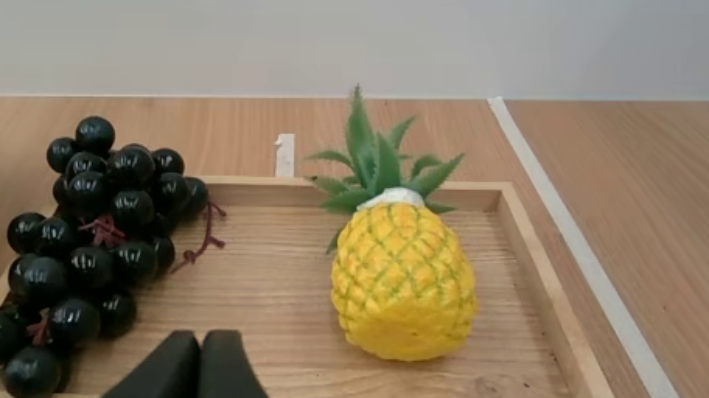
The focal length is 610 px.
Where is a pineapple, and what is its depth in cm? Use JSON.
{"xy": [403, 280], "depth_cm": 22.5}
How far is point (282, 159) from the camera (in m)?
0.409
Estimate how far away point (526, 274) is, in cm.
29.4
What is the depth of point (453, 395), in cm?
24.4
